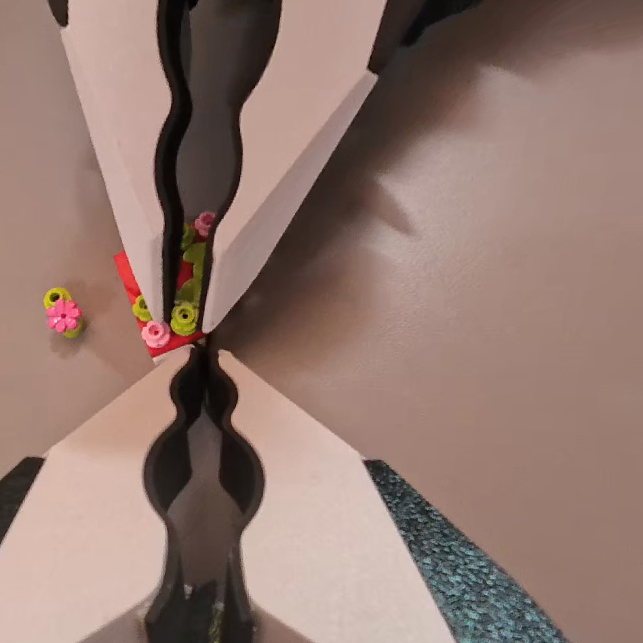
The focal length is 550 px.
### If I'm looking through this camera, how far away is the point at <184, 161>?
176 mm.

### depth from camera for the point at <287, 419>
106 mm.

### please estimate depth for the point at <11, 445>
135 mm.

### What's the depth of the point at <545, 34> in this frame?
205 mm.

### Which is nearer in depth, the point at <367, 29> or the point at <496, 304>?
The point at <367, 29>.

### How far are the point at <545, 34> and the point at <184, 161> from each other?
118 mm.

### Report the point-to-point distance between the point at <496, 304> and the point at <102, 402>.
112 mm.

